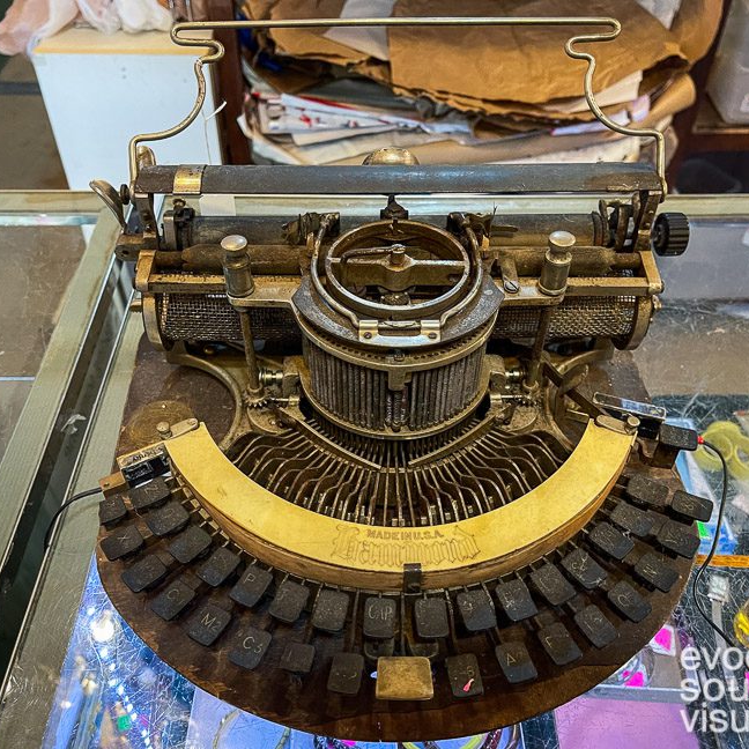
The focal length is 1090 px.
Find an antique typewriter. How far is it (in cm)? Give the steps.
Pixel: (400, 435)
Edge pixels: (394, 735), (406, 19)
Span in pixels = sqrt((406 - 394)^2 + (735 - 19)^2) = 716 px
Actual span: about 39.0 cm
Distance from the camera = focal length * actual span / span in pixels = 1090 * 39.0 / 716 = 59.4 cm
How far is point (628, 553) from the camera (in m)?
0.580
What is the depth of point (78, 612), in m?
0.683
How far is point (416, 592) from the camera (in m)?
0.570
